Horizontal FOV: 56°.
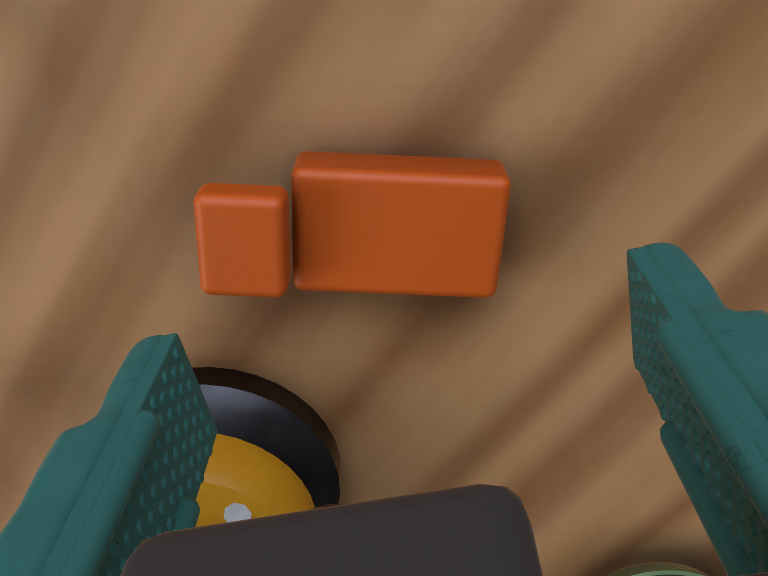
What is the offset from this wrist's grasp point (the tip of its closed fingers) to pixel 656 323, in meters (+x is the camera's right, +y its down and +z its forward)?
(0.044, -0.006, -0.028)

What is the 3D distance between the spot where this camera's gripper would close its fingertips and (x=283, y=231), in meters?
0.053

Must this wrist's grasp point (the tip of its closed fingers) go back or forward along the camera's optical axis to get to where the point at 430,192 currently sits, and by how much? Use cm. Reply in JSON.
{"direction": "forward", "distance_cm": 3.9}

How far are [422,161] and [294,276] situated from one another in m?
0.049

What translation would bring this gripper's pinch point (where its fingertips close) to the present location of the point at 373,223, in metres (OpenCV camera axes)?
(-0.008, -0.030, 0.044)

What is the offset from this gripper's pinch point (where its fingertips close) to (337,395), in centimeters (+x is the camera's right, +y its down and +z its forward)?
(-2.1, 2.5, 9.4)

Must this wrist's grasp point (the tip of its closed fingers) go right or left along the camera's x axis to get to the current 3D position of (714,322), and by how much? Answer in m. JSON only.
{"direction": "right", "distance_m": 0.048}

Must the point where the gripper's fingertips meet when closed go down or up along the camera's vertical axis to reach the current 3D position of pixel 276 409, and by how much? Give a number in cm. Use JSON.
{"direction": "down", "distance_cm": 2.8}

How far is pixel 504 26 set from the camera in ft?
0.635

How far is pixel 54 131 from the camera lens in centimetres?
20.7

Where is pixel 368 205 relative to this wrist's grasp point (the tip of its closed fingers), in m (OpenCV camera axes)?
(-0.009, -0.035, 0.041)

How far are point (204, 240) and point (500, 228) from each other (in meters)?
0.080

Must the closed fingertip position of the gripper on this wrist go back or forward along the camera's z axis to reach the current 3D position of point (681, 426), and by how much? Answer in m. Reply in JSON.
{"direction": "back", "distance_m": 0.030}

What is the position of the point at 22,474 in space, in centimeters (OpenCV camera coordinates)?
(-13.4, 6.9, 27.0)

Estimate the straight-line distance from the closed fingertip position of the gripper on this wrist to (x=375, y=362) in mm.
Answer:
89

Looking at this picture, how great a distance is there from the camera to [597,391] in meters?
0.251

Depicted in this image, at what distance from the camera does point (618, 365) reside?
0.246m

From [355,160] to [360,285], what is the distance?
0.117 feet

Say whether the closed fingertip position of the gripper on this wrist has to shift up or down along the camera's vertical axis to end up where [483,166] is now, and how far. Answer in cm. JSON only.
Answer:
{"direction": "up", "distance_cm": 4.6}

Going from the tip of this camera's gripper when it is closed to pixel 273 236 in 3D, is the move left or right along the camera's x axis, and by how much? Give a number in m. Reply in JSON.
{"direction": "left", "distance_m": 0.034}
